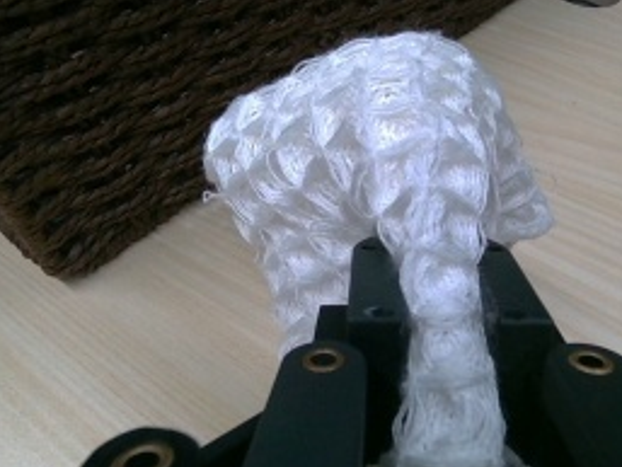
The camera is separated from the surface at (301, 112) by 11 cm.
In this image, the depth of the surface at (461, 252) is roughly 9 cm.
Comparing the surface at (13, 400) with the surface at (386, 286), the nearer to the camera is the surface at (386, 286).
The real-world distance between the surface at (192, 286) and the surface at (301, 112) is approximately 11 cm.
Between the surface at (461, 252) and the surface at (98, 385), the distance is 14 cm.
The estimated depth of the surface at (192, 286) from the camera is 21 cm.
